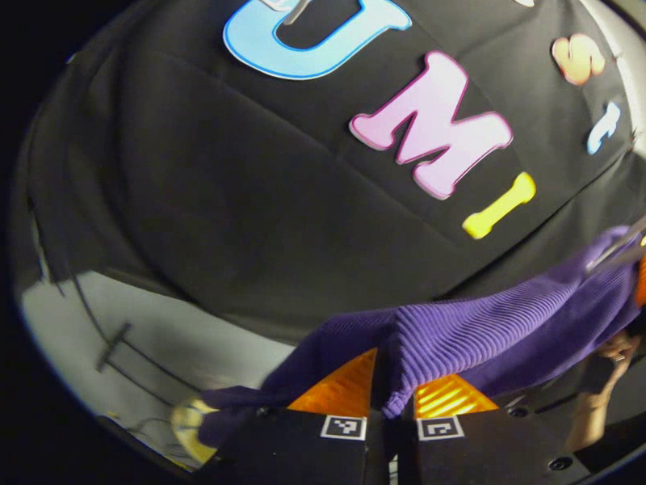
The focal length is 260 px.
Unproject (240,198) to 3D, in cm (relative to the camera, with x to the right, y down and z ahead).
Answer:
(-20.0, -11.2, 58.5)

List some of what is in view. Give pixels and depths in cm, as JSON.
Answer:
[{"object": "purple garment", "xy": [490, 327], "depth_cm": 11.4}]

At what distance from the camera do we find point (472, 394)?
0.282ft

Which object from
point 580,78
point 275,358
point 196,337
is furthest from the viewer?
point 275,358

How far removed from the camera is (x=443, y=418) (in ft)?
0.235

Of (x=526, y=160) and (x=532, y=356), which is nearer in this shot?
(x=532, y=356)

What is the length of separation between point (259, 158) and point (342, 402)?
1.735ft

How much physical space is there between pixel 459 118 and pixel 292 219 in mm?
491

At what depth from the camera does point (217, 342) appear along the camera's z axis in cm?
92.8

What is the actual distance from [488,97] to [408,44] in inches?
9.71

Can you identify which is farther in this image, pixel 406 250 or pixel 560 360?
pixel 406 250

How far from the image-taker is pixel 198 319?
0.934m

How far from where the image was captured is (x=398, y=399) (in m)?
0.096

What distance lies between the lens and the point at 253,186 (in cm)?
56.8

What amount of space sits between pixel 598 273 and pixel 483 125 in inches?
21.59

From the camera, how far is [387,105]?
45.5 centimetres

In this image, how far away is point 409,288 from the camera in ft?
2.977

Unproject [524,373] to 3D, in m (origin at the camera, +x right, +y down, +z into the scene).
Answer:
(0.140, 0.118, 0.127)
